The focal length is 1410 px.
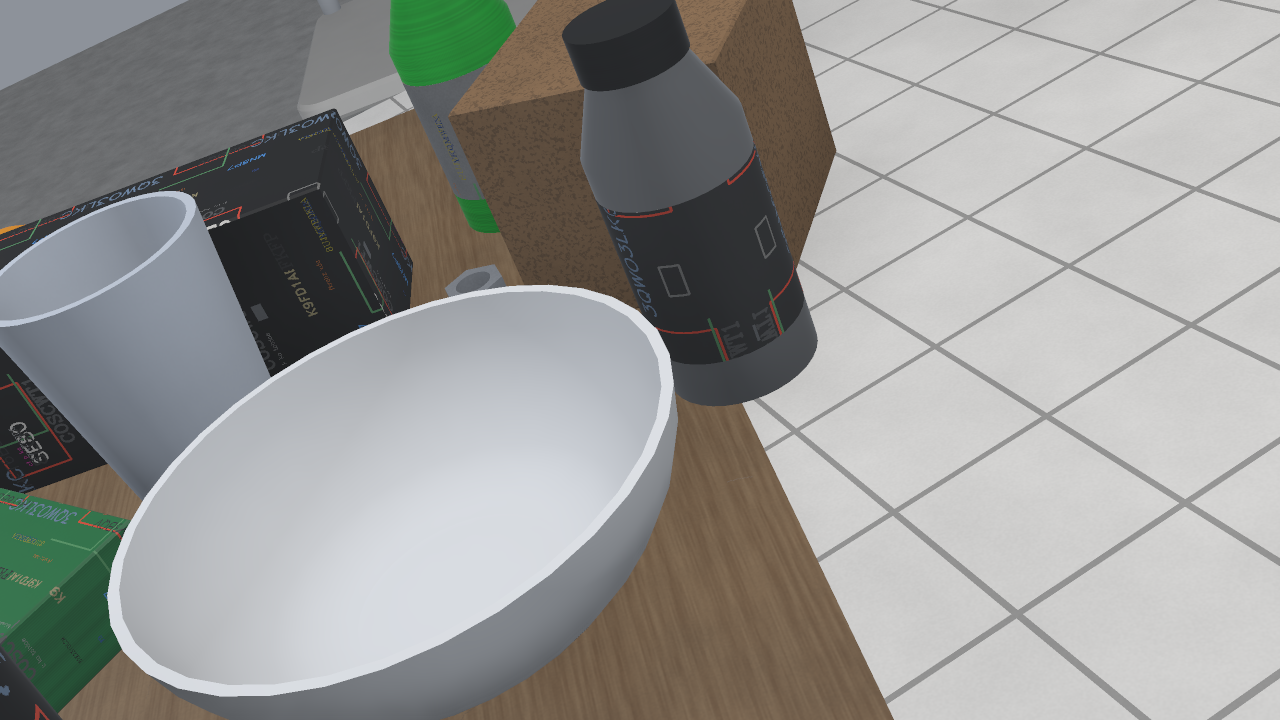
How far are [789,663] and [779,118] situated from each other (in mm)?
193

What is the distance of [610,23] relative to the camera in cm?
35.2

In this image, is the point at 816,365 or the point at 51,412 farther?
the point at 51,412

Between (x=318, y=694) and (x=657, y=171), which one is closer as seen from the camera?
(x=318, y=694)

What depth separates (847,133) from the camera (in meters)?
0.507

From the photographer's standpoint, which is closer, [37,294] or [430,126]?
[37,294]

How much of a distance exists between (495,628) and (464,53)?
0.270 meters

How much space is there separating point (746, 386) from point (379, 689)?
0.148m

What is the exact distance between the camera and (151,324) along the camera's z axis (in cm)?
38.8

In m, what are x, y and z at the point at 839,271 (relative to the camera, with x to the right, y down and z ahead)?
(0.061, -0.027, 0.433)

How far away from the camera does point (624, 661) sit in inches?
12.88

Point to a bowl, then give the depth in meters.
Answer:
[405,512], 0.394 meters

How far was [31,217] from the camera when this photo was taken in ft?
10.919

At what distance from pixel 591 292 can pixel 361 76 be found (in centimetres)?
153.0

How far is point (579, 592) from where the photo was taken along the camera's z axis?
293 mm

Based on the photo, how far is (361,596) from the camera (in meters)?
0.374

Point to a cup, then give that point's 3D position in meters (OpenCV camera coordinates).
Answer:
[132, 332], at (-0.139, -0.008, 0.386)

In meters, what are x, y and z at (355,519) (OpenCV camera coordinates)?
(-0.079, 0.044, 0.392)

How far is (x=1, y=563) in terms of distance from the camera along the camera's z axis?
40.1 centimetres
